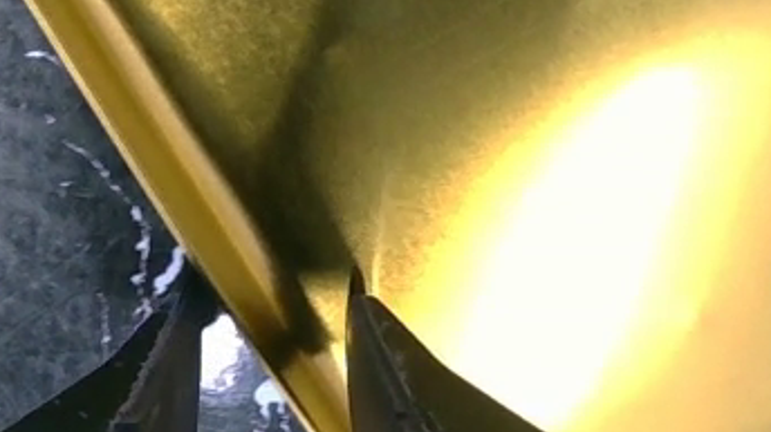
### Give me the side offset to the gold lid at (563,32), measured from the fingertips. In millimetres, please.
44 mm right.

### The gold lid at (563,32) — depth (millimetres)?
131 mm.

